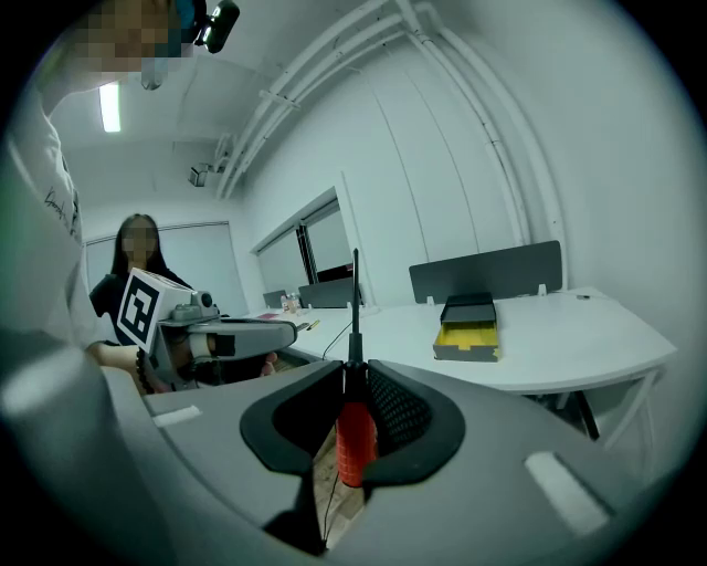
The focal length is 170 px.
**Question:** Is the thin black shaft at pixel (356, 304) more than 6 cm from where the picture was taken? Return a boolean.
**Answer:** true

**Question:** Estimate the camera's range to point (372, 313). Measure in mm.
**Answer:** about 1078 mm

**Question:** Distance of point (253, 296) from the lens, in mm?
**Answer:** about 2648 mm

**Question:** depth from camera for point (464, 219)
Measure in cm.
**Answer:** about 82.1 cm

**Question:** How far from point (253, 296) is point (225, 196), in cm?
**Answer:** about 187.5 cm

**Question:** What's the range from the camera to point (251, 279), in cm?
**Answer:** about 266.1 cm

